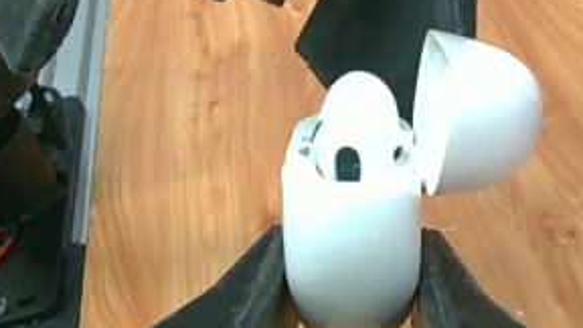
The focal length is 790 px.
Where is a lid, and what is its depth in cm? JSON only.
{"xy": [474, 94], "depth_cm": 11.1}
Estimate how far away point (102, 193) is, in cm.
52.0
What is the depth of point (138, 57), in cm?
62.6
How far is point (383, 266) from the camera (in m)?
0.110
